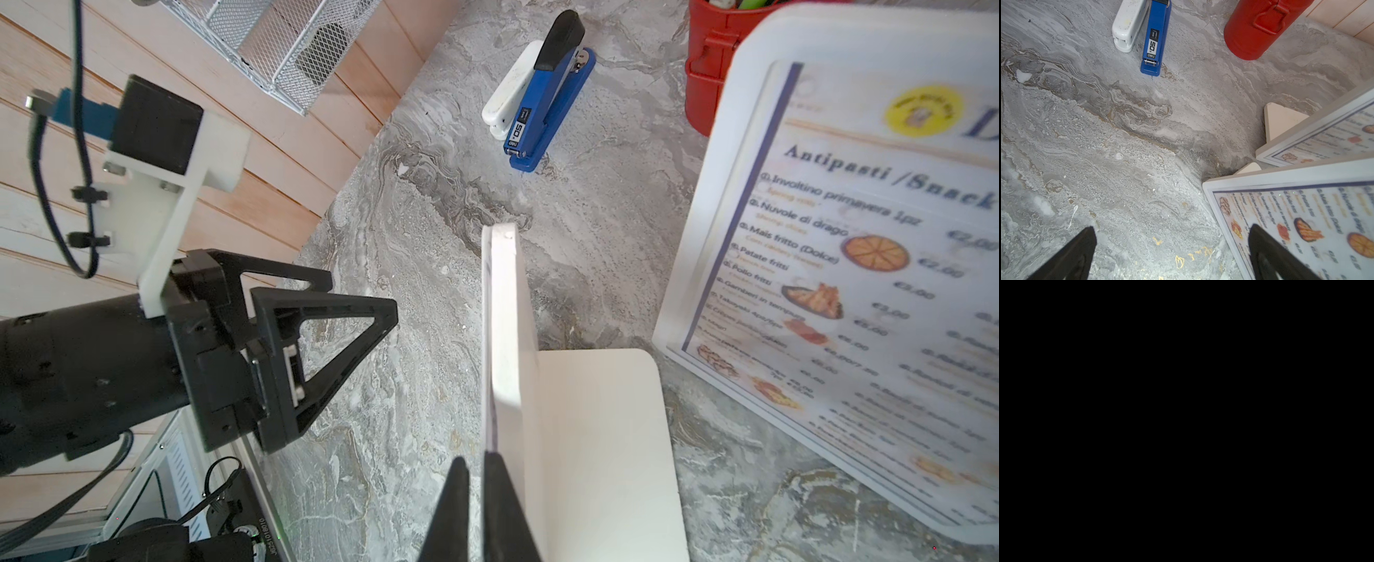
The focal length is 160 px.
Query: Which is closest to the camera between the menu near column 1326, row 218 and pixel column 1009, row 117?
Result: menu near column 1326, row 218
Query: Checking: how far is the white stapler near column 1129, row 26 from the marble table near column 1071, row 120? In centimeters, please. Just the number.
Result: 15.4
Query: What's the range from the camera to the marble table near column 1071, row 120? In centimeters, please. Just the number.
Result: 21.5
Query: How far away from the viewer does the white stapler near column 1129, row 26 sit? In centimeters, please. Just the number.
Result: 22.5
